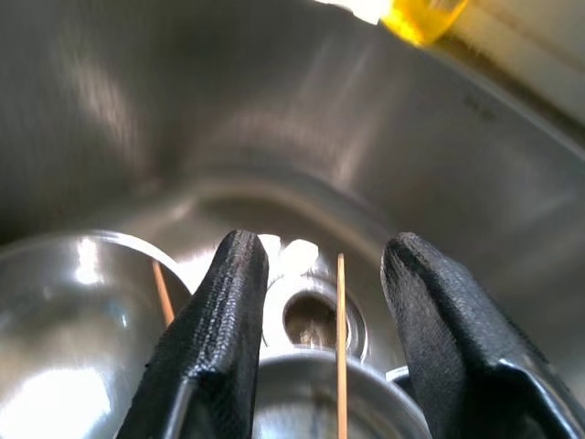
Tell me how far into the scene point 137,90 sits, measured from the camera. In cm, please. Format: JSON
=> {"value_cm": 25.5}
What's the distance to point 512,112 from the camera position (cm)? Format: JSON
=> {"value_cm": 29.5}
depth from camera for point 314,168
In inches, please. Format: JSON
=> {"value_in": 15.5}
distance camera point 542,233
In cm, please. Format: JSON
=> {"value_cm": 30.8}
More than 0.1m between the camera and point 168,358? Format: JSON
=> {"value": false}
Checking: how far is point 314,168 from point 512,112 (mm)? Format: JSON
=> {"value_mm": 184}
